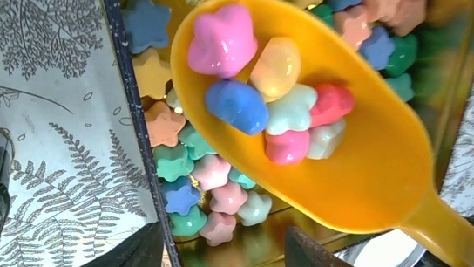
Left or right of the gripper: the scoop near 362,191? Right.
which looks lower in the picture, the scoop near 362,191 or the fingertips The fingertips.
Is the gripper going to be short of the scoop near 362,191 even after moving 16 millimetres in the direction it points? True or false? True.
